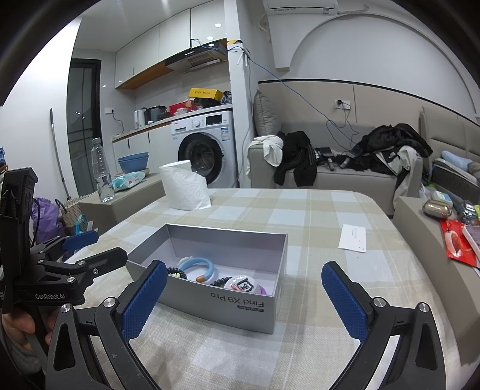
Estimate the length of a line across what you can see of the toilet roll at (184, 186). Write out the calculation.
Physical span ≈ 12.3 cm
Opposite edges: (164, 191), (206, 181)
Span in pixels = √((206 - 164)² + (191 - 181)²) = 43 px
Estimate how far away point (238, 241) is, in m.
0.233
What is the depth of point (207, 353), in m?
0.135
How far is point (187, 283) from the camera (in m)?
0.152
